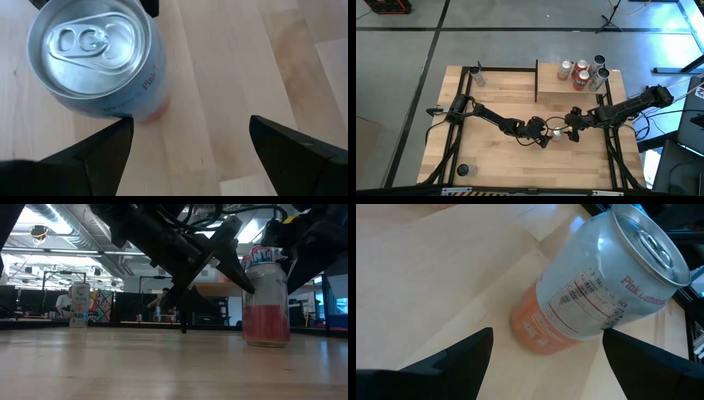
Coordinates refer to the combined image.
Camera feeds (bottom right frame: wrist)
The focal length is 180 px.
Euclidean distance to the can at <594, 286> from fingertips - 40 millimeters
